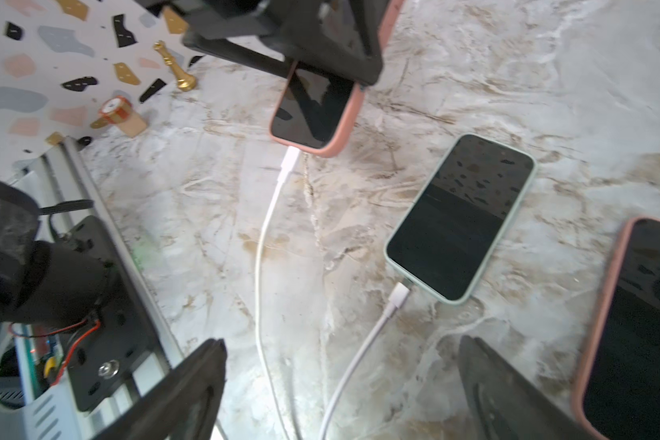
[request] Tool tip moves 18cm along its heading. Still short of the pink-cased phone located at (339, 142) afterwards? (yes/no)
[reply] No
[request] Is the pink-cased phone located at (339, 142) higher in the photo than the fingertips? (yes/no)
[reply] Yes
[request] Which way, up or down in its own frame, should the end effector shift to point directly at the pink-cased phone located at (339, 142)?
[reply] Up
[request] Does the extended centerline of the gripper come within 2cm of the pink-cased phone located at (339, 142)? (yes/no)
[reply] No
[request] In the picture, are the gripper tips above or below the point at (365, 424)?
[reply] Above
